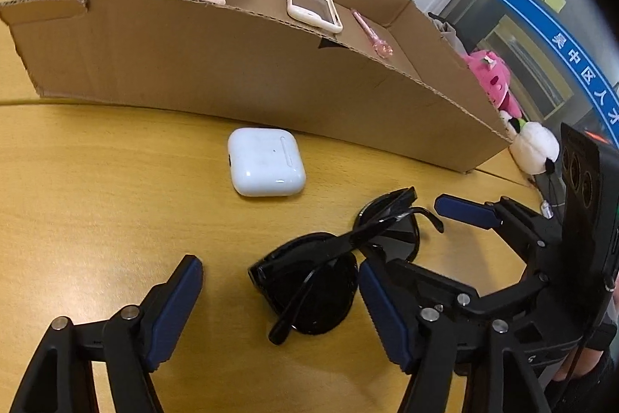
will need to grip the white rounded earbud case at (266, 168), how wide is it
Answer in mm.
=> about 41 mm
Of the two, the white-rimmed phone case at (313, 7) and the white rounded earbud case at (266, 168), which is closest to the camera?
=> the white rounded earbud case
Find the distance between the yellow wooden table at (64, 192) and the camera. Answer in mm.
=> about 104 mm
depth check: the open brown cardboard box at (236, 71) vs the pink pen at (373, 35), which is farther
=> the pink pen
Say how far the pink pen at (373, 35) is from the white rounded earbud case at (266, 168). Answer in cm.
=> about 31 cm
